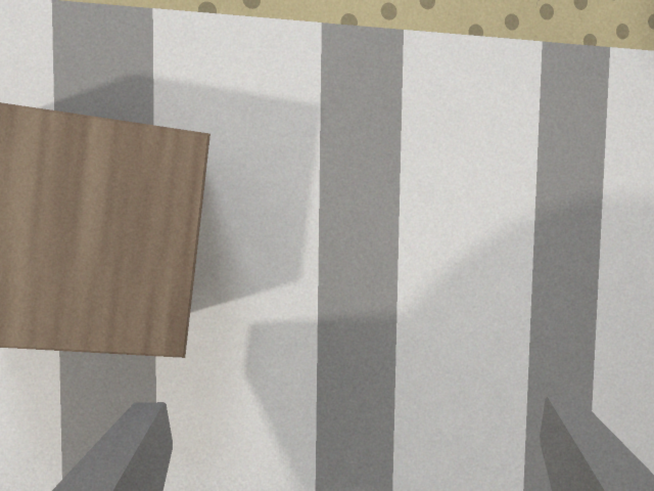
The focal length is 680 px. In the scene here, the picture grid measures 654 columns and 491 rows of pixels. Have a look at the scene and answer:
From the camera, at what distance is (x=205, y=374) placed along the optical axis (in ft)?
0.522

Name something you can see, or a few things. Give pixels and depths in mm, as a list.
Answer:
- cube (67, 231): 113 mm

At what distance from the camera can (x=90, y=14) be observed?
0.481 ft

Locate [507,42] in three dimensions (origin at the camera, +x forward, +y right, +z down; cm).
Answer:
(16.9, 4.5, -5.1)

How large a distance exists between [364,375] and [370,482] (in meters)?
0.028

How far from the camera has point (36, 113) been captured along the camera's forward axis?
110 mm

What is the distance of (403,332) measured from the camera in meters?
0.169

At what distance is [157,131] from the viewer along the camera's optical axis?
0.375ft

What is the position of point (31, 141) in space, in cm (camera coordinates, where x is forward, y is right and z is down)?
(11.0, -4.7, -1.7)

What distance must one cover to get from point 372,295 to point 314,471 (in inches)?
1.80

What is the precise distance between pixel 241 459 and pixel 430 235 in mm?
71

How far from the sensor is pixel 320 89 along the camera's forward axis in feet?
0.522

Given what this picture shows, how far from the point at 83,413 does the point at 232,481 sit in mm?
38

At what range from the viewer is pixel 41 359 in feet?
0.495

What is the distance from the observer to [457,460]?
176 millimetres
